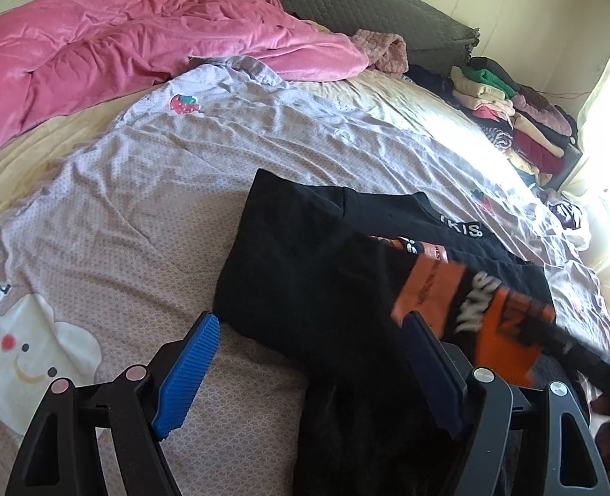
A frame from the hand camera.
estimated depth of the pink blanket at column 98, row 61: 37 centimeters
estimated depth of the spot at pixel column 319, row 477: 13 centimeters
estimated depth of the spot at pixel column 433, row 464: 14 centimeters
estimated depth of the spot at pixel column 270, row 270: 22 centimeters
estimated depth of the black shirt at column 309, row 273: 22 centimeters
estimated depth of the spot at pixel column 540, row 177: 146 centimeters
